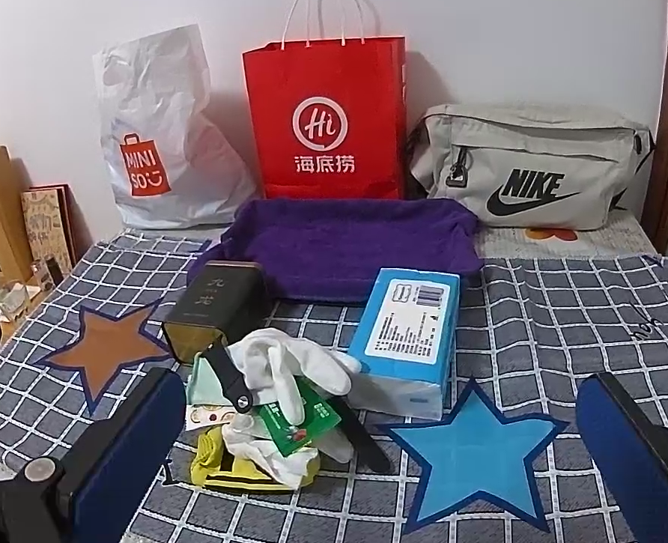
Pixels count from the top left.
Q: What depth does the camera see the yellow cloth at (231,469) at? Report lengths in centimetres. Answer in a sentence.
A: The yellow cloth at (231,469) is at a depth of 36.5 cm.
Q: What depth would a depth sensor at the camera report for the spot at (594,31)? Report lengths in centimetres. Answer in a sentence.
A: The spot at (594,31) has a depth from the camera of 60.2 cm.
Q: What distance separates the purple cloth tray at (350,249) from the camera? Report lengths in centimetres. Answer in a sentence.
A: Measured from the camera, the purple cloth tray at (350,249) is 64.8 cm away.
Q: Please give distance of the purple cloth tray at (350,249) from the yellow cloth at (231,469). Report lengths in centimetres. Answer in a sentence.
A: The distance from the purple cloth tray at (350,249) to the yellow cloth at (231,469) is 36.6 cm.
